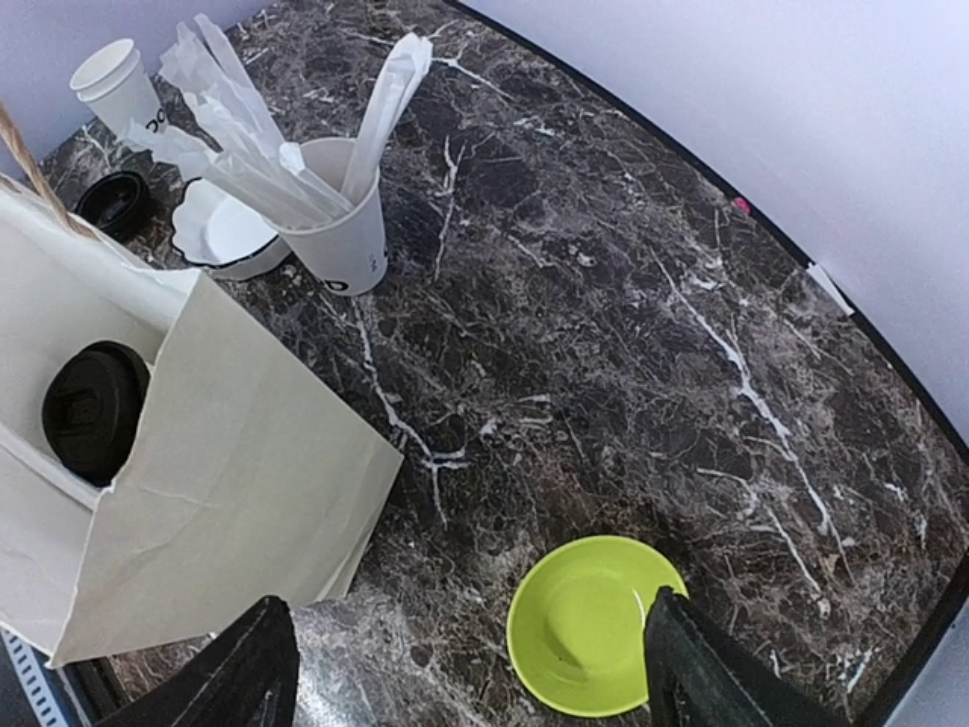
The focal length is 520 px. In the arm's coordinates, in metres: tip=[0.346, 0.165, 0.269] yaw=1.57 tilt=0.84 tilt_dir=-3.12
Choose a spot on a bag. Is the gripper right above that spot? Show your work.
Bag: at (227, 439)
Going straight down, the gripper lands at: (482, 587)
Offset right in the picture: about -0.073 m
Offset up in the picture: about 0.046 m
Picture right, in the arm's axes = (cos(yaw), sin(yaw)) = (cos(1.57), sin(1.57)) = (0.001, 1.000)
Picture up, in the arm's axes = (-sin(yaw), cos(yaw)) = (-1.000, 0.001)
Move = offset right * picture right + offset up * picture up = -0.073 * (0.001, 1.000) + 0.046 * (-1.000, 0.001) = (-0.046, -0.073) m
New position = tip + move = (0.346, 0.165) + (-0.046, -0.073) = (0.300, 0.092) m
Length of the move = sqrt((-0.046)^2 + (-0.073)^2) = 0.086 m
Lined up (within 0.02 m)? 0.086 >= 0.02, so no
